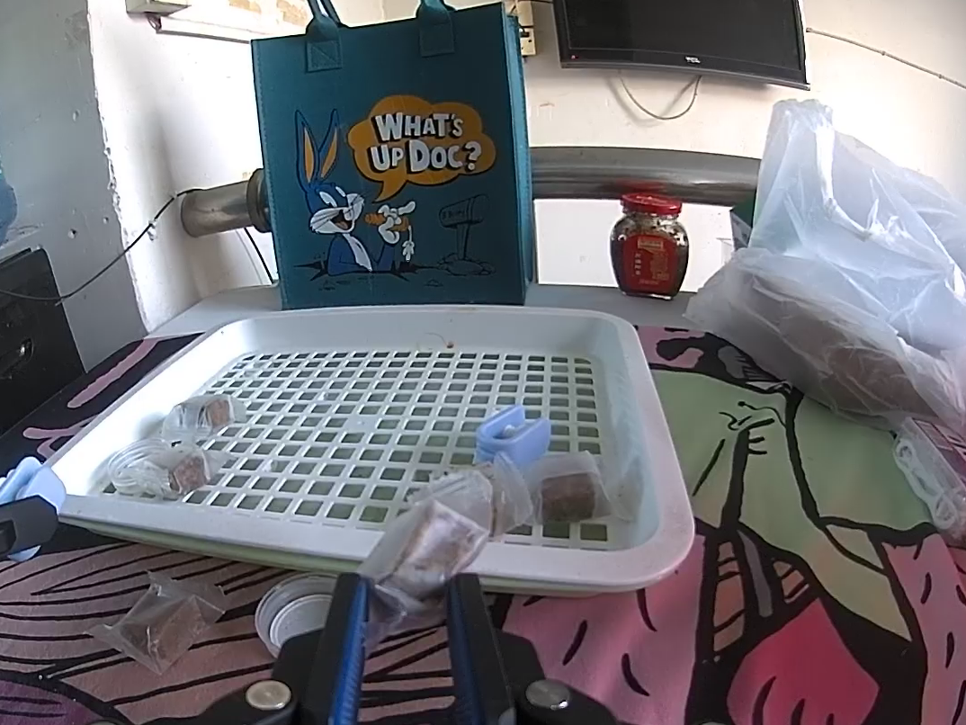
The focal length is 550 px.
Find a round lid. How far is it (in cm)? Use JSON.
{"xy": [641, 201], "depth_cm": 46.7}
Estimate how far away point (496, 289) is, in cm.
49.9
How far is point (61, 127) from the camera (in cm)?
46.1
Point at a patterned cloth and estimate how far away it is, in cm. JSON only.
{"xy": [821, 623], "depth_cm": 16.3}
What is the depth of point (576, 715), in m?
0.071
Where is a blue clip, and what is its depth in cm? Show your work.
Pixel: (512, 436)
Edges: (477, 430), (550, 440)
Size in pixels = √((550 - 477)² + (440 - 430)²) = 74 px
Physical size ≈ 3.6 cm
Distance = focal length · physical size / size in pixels = 550 · 3.6 / 74 = 26.8 cm
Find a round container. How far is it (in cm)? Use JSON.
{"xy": [297, 607], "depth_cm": 20.7}
